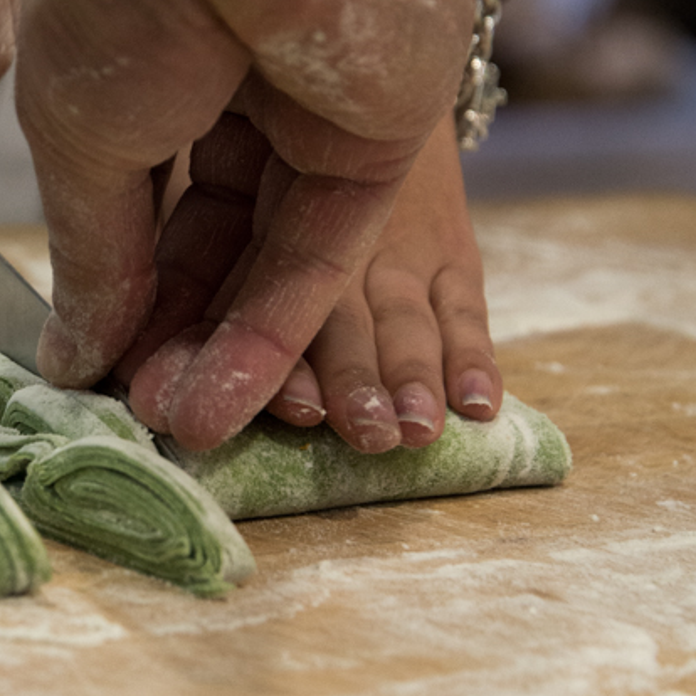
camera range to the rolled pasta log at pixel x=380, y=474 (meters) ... 0.529
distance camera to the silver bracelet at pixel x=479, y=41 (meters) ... 0.624
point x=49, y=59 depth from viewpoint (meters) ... 0.453
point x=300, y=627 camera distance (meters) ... 0.467
